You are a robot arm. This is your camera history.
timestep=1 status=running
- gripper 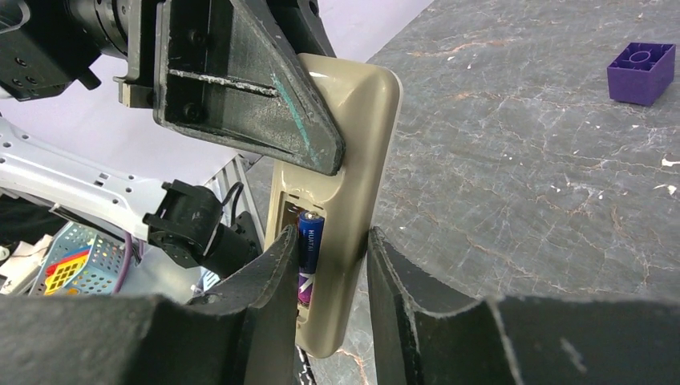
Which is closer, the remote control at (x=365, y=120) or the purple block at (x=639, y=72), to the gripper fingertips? remote control
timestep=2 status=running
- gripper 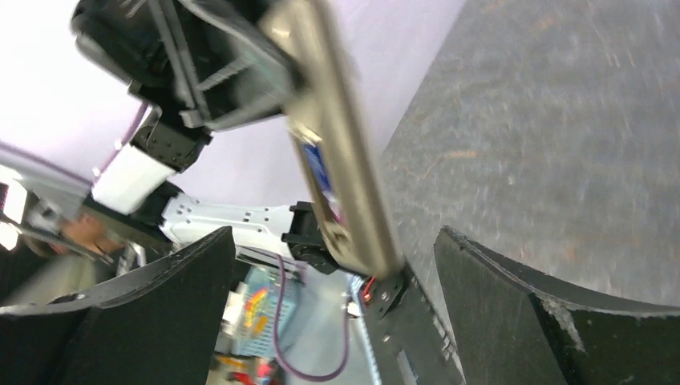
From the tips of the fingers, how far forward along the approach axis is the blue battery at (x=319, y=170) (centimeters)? 3.1
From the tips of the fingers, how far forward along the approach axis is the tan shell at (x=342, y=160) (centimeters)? 2.5
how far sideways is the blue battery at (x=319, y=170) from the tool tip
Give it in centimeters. 0.7 to the left
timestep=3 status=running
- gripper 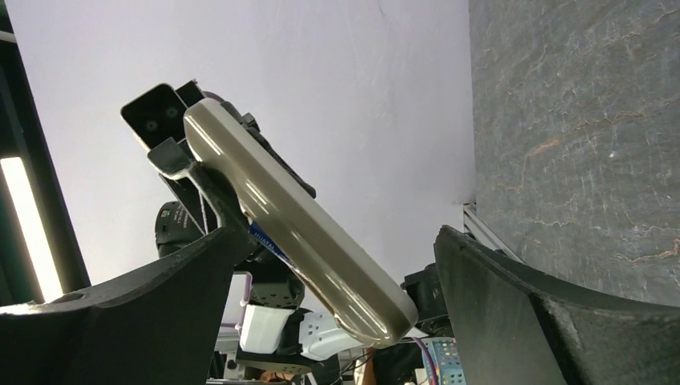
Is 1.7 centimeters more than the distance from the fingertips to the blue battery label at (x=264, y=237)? Nope
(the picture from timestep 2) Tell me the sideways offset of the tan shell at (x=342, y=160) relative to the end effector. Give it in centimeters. 0.3 to the right
